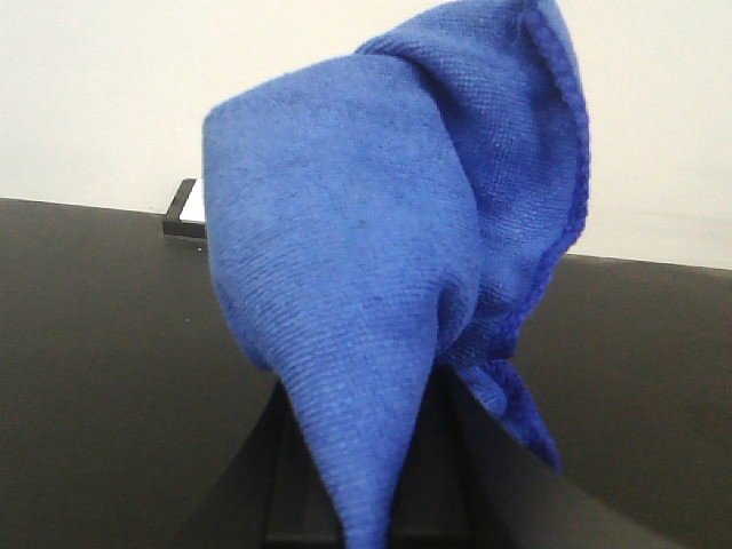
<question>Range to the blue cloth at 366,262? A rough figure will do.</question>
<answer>10 centimetres</answer>
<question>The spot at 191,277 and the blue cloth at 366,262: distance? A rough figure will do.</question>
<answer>70 centimetres</answer>
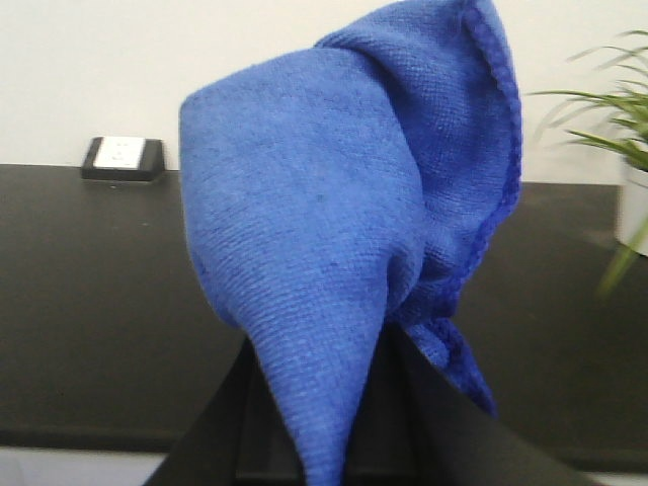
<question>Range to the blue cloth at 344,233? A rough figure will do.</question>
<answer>10 centimetres</answer>
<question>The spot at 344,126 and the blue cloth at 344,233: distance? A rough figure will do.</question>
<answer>3 centimetres</answer>
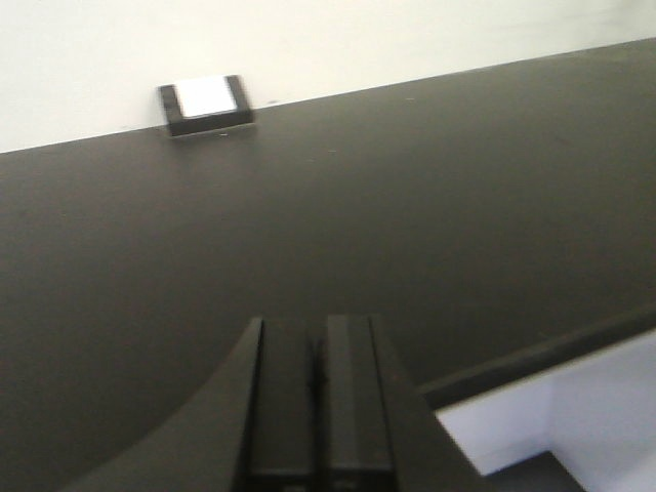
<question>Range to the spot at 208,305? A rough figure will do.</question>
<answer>41 centimetres</answer>
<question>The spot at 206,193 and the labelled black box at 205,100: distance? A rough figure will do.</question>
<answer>30 centimetres</answer>
